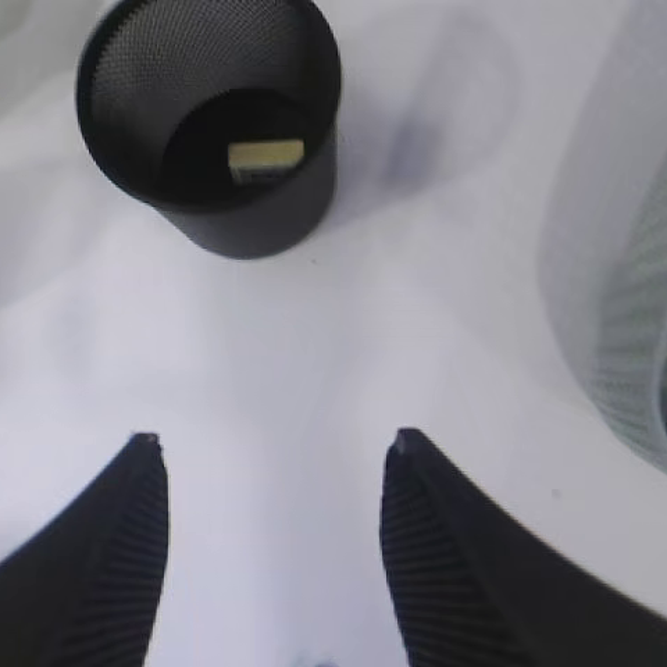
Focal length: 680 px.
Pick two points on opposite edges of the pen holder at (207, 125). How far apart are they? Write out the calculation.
Actual size ≈ 7.9 cm
Edges: (81, 129), (335, 129)
Size in pixels = 335 − 81 = 254 px
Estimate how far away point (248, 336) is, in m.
0.30
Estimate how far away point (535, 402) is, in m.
0.29
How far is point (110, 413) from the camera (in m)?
0.31
